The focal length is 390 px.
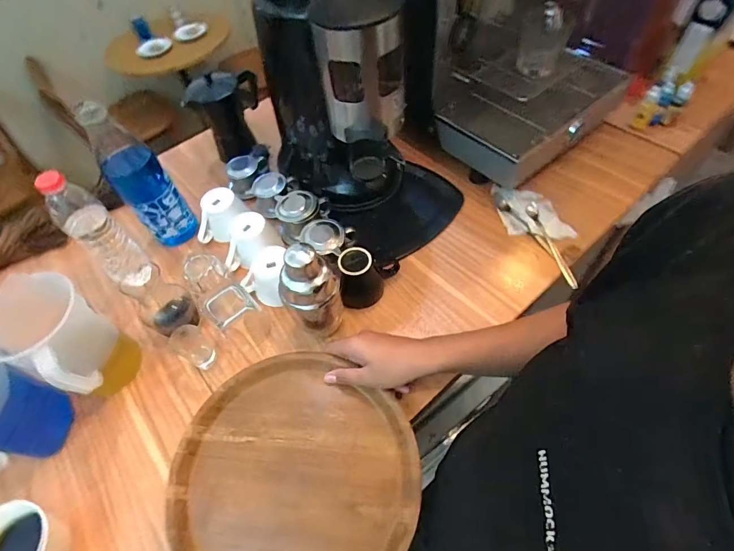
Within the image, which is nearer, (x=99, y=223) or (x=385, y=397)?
(x=385, y=397)

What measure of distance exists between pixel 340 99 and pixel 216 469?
0.510 m

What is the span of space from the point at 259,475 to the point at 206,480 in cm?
6.4

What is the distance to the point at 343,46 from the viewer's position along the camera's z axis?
1.580 feet

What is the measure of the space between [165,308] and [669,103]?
0.945 metres

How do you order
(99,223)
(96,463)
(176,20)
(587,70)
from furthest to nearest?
1. (176,20)
2. (587,70)
3. (99,223)
4. (96,463)

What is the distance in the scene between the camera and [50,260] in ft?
2.311

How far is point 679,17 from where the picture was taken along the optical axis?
768 mm

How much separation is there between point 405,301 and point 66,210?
50.0 cm

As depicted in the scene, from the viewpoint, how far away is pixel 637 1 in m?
0.744

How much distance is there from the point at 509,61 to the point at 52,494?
0.920 m

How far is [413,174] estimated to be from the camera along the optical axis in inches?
29.73

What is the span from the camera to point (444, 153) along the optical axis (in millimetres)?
742

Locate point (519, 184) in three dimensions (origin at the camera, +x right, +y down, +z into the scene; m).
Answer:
(0.275, -0.164, 0.699)

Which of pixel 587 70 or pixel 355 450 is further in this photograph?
pixel 587 70

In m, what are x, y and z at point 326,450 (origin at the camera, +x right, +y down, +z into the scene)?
(-0.051, 0.218, 0.485)

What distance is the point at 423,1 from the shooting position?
56.0 cm

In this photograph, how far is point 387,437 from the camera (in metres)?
0.482

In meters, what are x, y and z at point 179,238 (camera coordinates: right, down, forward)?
(-0.346, -0.068, 0.715)

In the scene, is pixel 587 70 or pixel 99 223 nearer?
pixel 99 223

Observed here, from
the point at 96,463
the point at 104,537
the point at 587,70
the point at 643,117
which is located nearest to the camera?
the point at 104,537

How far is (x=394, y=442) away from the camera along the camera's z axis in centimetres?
47.7

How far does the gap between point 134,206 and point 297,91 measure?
1.096 feet
